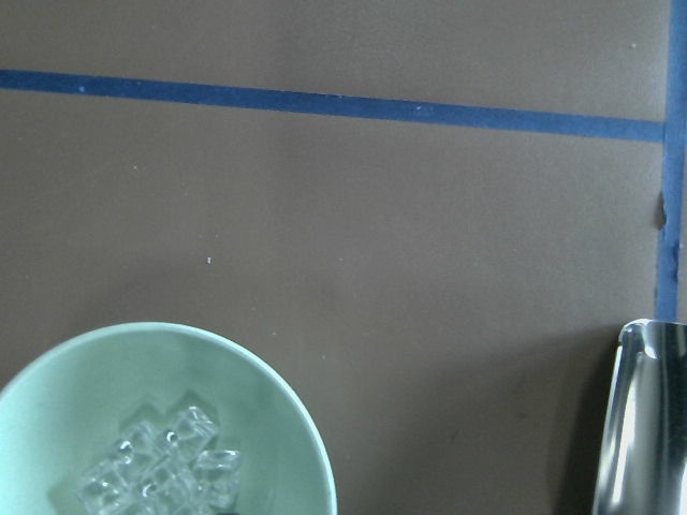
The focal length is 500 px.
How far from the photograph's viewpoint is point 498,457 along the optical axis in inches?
8.93

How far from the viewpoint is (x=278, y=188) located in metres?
0.238

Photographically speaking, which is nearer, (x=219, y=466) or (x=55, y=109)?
(x=219, y=466)

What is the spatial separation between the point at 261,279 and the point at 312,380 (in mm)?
53

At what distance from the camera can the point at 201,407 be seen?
22.3 centimetres

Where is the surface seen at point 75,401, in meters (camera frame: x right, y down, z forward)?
(-0.114, 0.062, 0.211)

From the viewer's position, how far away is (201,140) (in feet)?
0.790

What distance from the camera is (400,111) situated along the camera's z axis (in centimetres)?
24.0

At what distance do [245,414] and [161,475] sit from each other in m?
0.045

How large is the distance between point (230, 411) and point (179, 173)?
115 mm

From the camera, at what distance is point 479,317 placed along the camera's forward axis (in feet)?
0.760

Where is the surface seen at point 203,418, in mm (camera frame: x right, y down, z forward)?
(-64, 73, 223)

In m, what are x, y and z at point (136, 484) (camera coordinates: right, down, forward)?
(-0.092, 0.101, 0.218)

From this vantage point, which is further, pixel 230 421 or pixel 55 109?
pixel 55 109

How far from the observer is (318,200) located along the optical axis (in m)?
0.237

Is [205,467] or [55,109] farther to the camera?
[55,109]

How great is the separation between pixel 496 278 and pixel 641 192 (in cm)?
8.0

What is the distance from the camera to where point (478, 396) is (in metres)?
0.229

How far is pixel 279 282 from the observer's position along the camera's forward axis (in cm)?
23.5

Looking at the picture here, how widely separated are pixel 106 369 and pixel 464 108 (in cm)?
20.1

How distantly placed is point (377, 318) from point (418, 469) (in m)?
0.071
